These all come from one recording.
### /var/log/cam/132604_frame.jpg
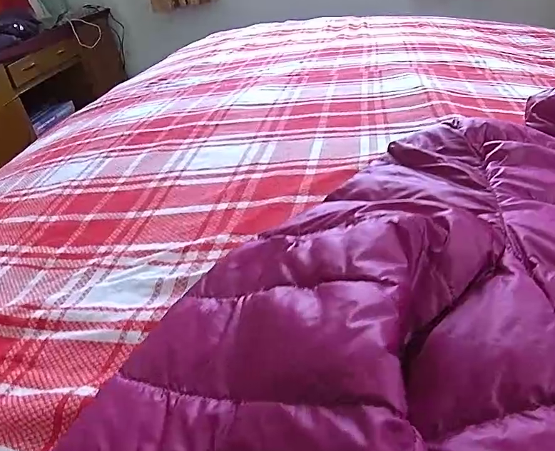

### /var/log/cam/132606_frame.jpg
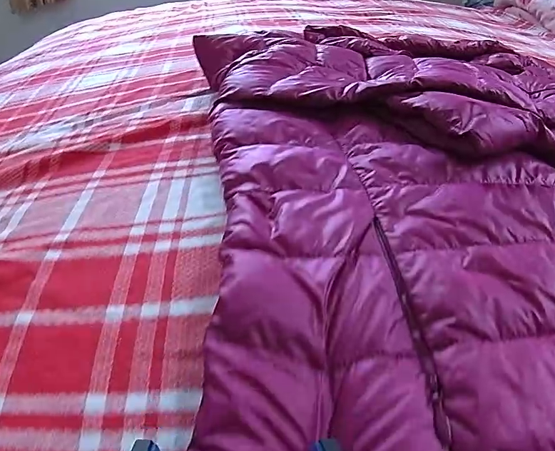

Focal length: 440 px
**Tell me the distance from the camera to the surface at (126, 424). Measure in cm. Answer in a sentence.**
The depth is 11.6 centimeters.

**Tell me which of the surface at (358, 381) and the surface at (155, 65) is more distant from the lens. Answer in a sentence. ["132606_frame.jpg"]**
The surface at (155, 65) is deeper.

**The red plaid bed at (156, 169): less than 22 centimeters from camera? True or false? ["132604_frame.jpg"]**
false

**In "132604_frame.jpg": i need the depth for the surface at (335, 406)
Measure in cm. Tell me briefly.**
Looks like 10.2 centimeters.

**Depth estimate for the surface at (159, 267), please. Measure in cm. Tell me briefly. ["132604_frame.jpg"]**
Somewhere near 24.4 centimeters.

